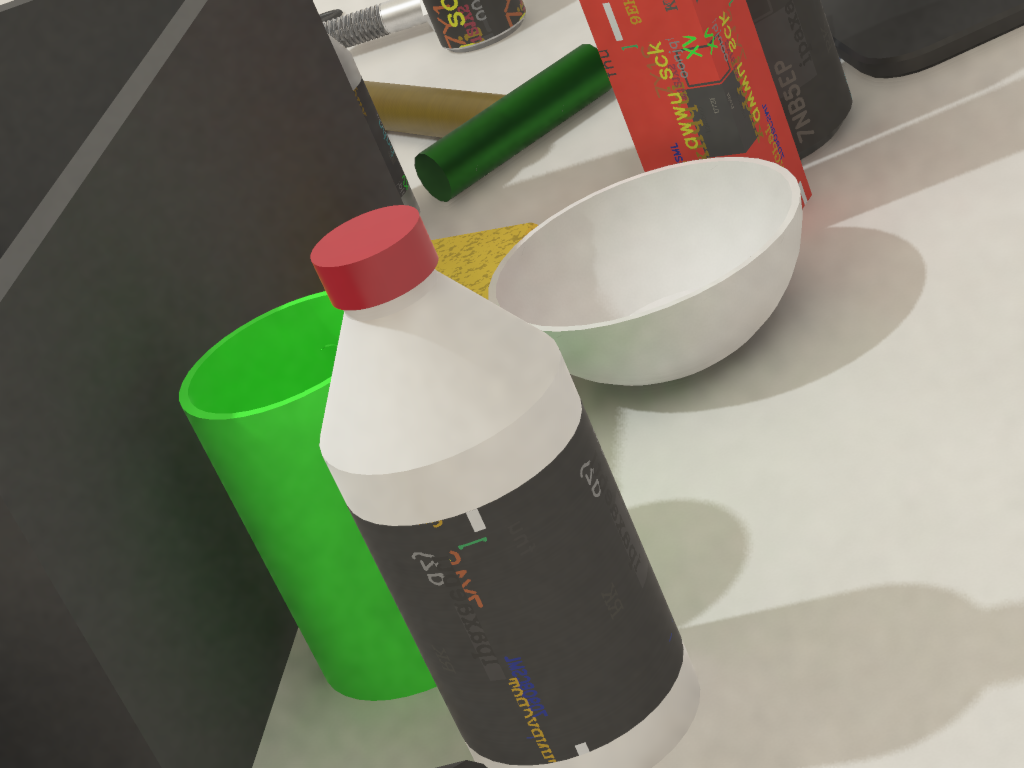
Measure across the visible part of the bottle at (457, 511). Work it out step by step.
Physical span ~ 6.7 cm
Edges: (369, 549), (601, 450)
Apparent span = sqrt((601 - 369)**2 + (549 - 450)**2) = 252 px
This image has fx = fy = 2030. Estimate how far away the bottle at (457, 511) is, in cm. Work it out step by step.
Depth = focal length * physical span / apparent span = 2030 * 6.7 / 252 = 54.0 cm
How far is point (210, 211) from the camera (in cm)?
71.7
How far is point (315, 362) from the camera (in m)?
0.656
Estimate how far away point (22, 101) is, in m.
0.909
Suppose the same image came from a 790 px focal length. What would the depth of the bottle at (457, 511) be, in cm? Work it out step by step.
Depth = focal length * physical span / apparent span = 790 * 6.7 / 252 = 21.0 cm
